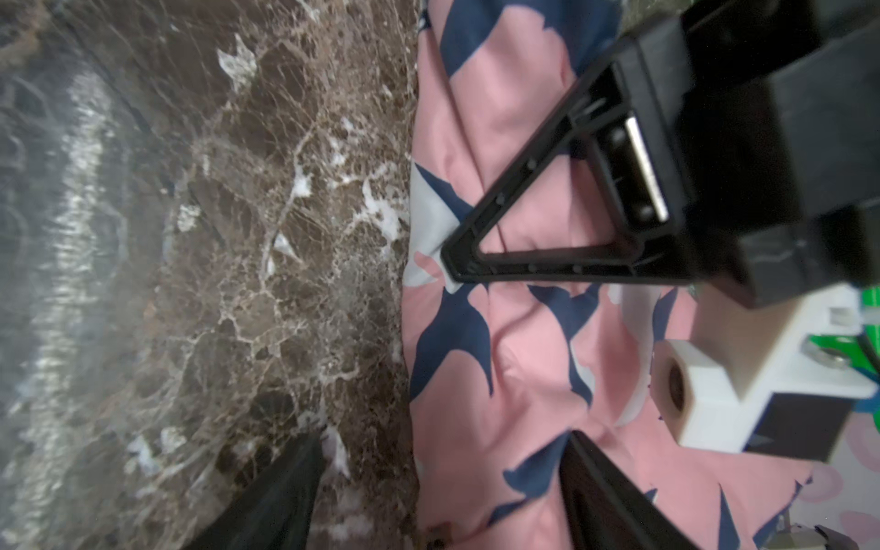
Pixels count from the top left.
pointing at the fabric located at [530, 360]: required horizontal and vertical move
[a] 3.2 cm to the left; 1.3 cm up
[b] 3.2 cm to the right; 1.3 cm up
b
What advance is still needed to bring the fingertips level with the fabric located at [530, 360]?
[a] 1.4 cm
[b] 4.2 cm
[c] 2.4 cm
c
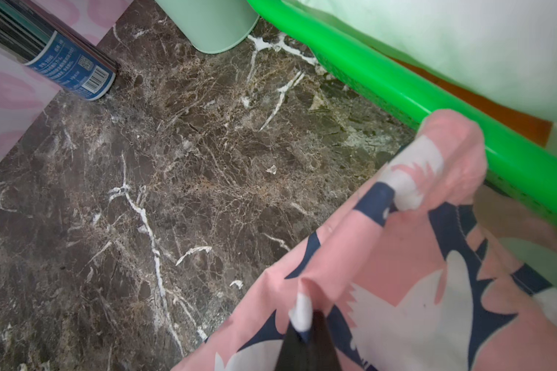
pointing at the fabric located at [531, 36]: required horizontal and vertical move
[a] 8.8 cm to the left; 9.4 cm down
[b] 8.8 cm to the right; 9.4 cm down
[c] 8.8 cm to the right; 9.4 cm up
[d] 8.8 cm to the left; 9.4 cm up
c
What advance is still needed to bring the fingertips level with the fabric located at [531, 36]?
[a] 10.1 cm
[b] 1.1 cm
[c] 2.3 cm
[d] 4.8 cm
d
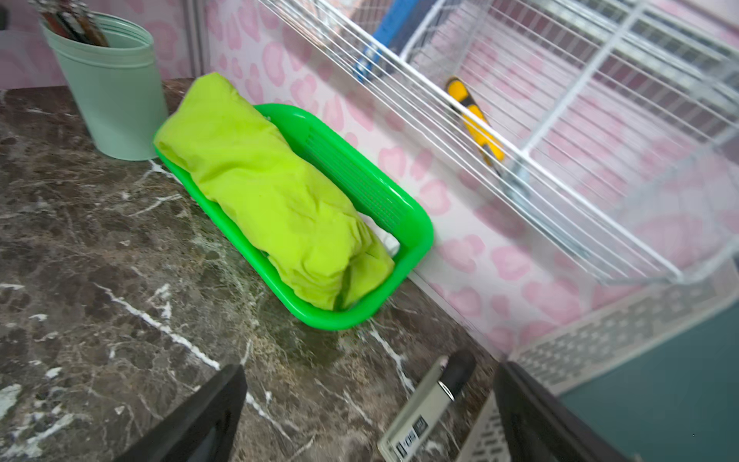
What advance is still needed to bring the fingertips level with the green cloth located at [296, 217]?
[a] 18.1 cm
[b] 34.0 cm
a
